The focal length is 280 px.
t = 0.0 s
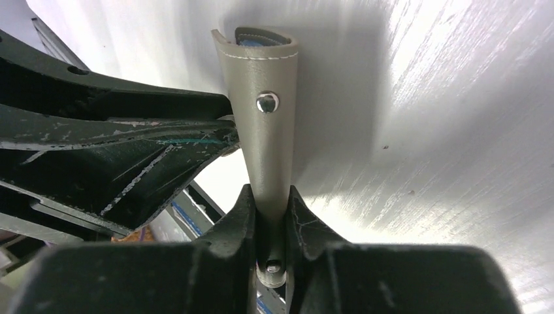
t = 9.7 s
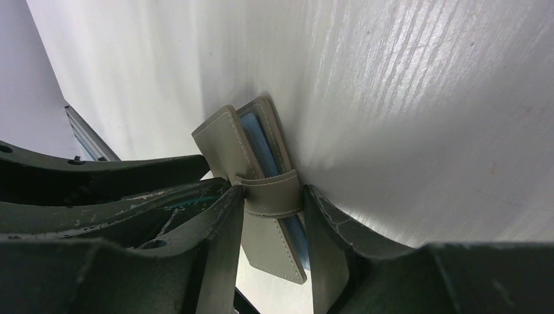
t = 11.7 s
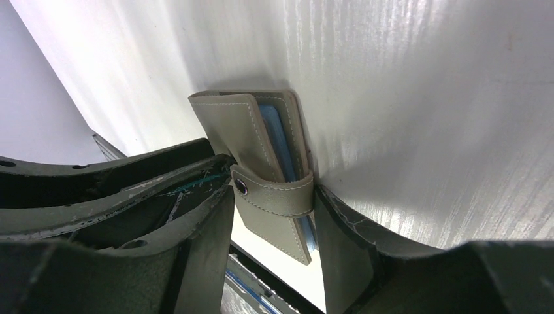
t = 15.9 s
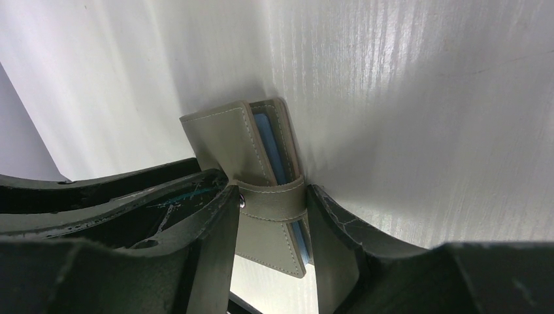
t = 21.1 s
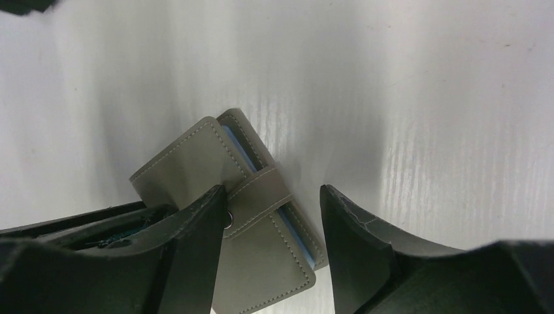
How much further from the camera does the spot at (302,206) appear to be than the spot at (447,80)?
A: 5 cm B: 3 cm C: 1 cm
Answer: B: 3 cm
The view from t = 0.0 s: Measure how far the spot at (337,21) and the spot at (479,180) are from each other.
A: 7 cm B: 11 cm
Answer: A: 7 cm
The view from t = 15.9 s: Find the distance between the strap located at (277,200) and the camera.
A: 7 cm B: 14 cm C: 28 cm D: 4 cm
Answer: B: 14 cm
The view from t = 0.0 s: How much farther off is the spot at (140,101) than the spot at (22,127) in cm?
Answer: 5 cm.
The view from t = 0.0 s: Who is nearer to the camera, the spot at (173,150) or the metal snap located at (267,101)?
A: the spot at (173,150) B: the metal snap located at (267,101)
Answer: B: the metal snap located at (267,101)
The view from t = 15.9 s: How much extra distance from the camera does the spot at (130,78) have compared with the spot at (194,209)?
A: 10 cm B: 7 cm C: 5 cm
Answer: B: 7 cm
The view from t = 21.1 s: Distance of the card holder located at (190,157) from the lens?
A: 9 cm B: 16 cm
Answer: B: 16 cm
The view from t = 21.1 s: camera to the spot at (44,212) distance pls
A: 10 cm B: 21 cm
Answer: B: 21 cm
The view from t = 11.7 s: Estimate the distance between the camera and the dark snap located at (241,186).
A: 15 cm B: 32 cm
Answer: A: 15 cm
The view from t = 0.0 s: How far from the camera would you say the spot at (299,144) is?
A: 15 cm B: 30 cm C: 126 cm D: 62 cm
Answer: A: 15 cm
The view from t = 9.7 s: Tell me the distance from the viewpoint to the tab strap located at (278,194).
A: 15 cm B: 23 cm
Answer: A: 15 cm
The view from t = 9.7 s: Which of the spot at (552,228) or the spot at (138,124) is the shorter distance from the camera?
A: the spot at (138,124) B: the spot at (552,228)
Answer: B: the spot at (552,228)
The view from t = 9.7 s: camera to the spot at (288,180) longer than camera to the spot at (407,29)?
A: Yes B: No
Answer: A: Yes
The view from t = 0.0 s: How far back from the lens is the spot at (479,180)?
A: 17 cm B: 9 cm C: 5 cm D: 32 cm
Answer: B: 9 cm
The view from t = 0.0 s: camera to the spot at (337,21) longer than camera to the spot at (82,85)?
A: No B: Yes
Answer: A: No
